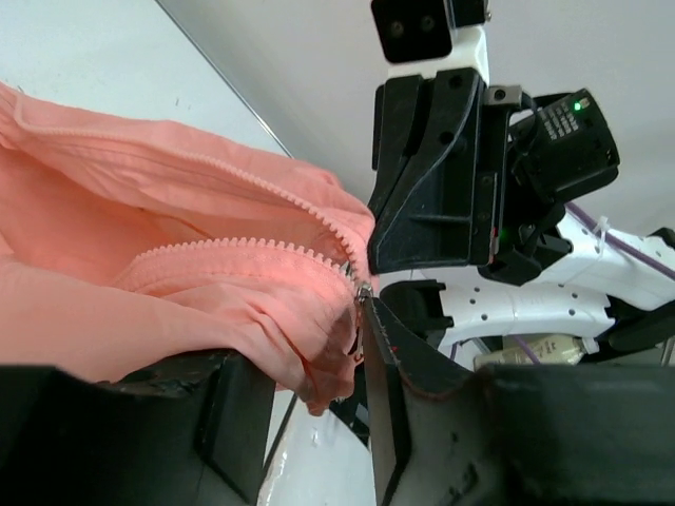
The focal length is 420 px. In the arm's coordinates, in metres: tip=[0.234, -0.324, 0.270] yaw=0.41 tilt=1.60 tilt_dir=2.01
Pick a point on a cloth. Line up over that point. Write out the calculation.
Cloth: at (149, 199)
Going straight down, the gripper lands at: (320, 303)
Gap right in the image ≈ -0.055 m
Gap up in the image ≈ 0.060 m
Image right, in the arm's axes = (cos(yaw), sin(yaw)) = (cos(0.41), sin(0.41)) = (0.917, 0.399)
Image up, in the arm's axes = (-sin(yaw), cos(yaw)) = (-0.399, 0.917)
Move = gap right × image right + gap up × image up = -0.055 × (0.917, 0.399) + 0.060 × (-0.399, 0.917) = (-0.074, 0.033) m
Goal = tip + move = (0.234, -0.324) + (-0.074, 0.033) = (0.160, -0.291) m
Length of the move = √((-0.074)² + 0.033²) = 0.081 m
Lined up before moving (within 0.02 m)? 0.081 ≥ 0.02, so no
